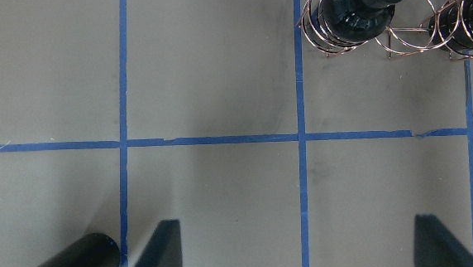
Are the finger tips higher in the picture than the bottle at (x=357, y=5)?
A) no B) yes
A)
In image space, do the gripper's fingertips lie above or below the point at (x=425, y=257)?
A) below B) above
B)
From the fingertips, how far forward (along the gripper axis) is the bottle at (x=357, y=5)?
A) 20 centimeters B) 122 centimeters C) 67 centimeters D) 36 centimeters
A)
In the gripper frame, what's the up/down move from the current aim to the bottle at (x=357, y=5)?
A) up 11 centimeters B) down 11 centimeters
A)
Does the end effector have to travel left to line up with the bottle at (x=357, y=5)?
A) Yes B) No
B)
